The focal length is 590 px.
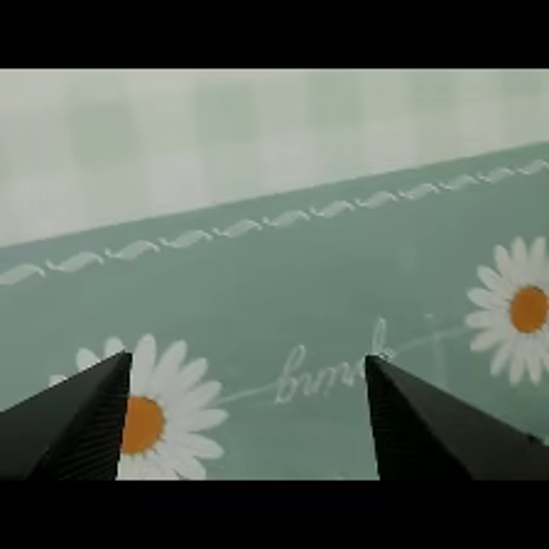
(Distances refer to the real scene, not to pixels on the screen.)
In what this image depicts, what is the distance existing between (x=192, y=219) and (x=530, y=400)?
30.9 cm

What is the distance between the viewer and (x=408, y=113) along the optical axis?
42.4 cm

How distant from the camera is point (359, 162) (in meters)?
0.415

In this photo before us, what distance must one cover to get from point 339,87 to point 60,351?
25.5 cm

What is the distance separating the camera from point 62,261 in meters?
0.357

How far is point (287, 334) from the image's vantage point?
40.6 cm

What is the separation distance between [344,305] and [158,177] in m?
0.156

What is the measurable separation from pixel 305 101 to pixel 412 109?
84mm

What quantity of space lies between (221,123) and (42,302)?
0.523ft

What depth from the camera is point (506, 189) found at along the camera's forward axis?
0.456 metres

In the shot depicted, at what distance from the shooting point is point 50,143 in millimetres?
351

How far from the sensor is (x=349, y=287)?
16.48 inches

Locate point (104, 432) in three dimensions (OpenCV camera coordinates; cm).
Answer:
(-2.7, 2.6, 10.3)

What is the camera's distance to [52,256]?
0.355 m

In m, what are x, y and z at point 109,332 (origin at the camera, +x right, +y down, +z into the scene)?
(-0.092, 0.030, 0.367)

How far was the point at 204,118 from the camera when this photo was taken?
0.379 metres

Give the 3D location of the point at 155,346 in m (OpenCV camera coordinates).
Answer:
(-0.064, 0.040, 0.377)

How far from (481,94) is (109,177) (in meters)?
0.282
